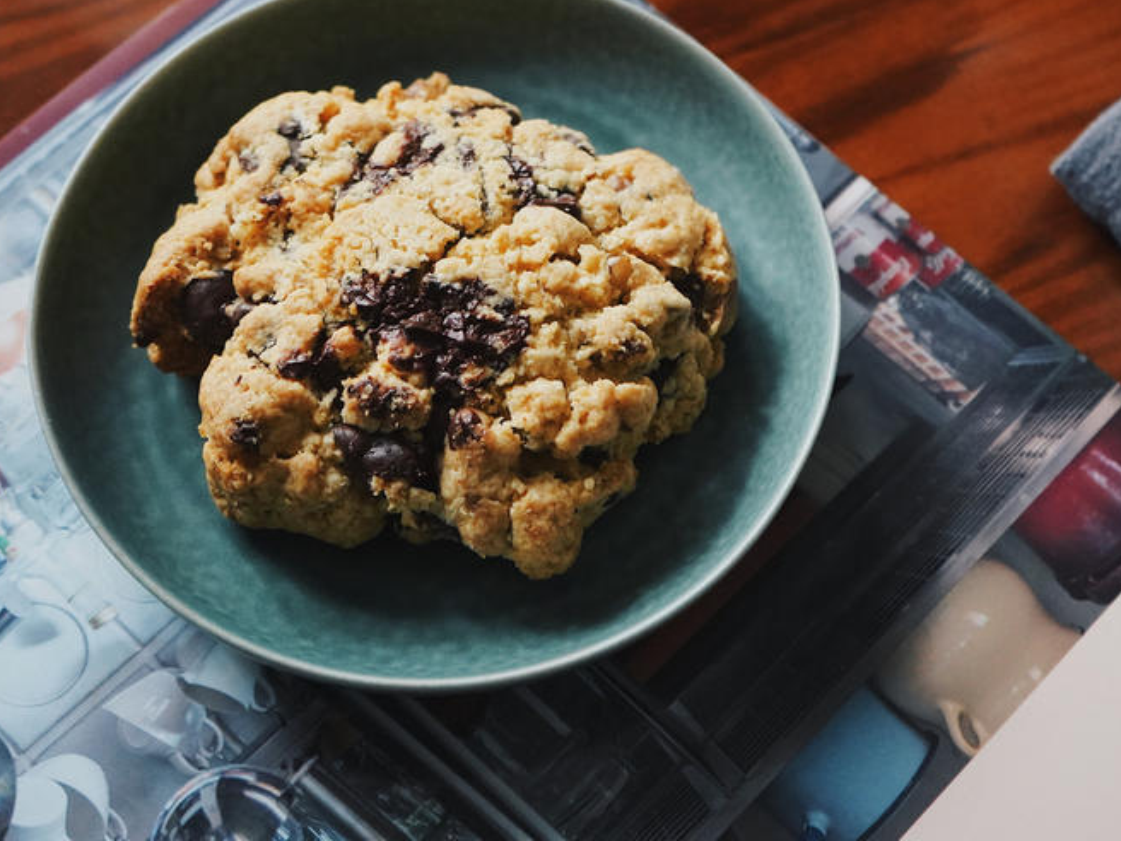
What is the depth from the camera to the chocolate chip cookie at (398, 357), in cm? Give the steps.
Edge pixels: (128, 323), (735, 323)
True size parallel to the image plane ≈ 9.2 cm
Size in the image = 735 − 128 = 607 px
Focal length ≈ 2070 px
Distance = focal length × true size ÷ size in the image = 2070 × 9.2 ÷ 607 = 31.4 cm
